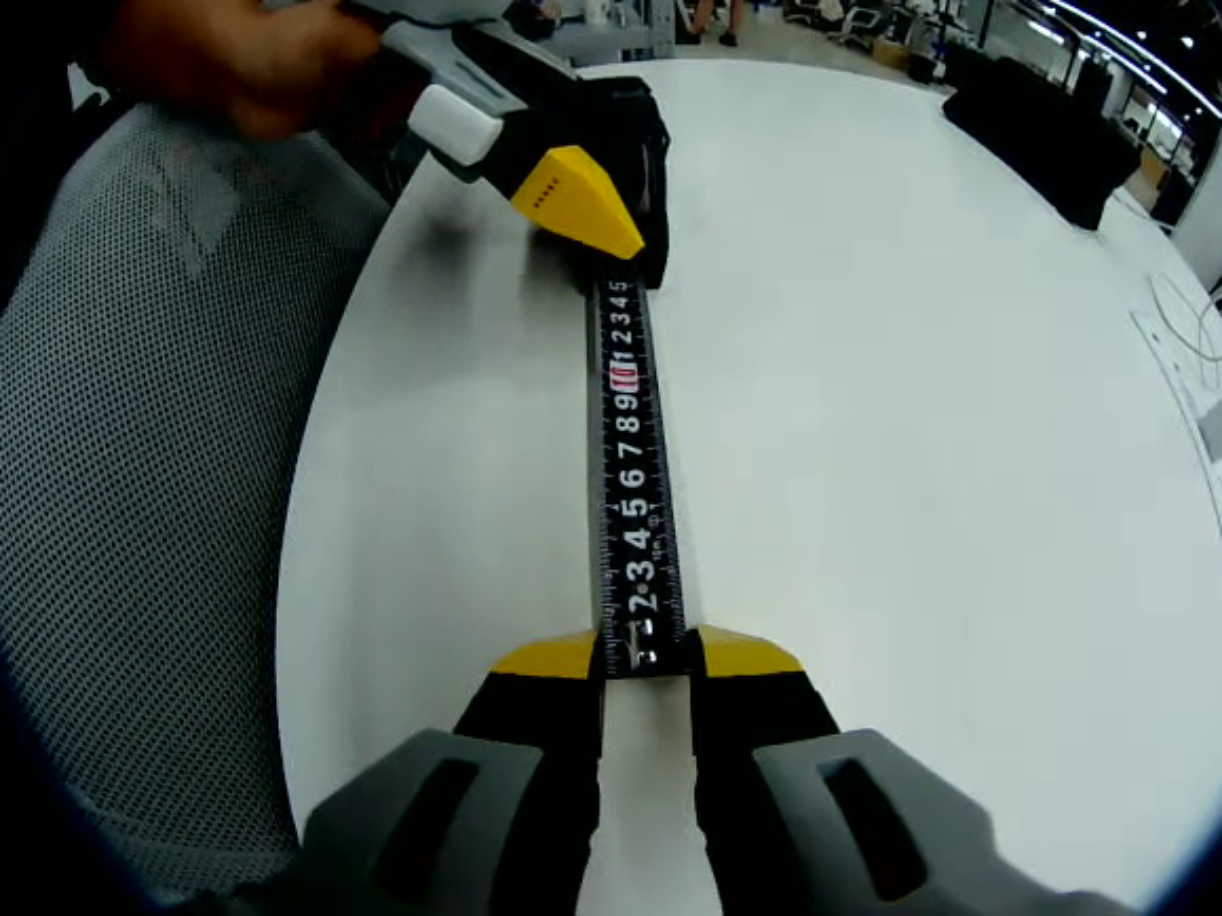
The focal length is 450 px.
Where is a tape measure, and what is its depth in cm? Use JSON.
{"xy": [642, 625], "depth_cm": 11.2}
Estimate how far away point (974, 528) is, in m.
0.131
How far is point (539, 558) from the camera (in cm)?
13.9
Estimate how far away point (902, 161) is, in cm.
26.7
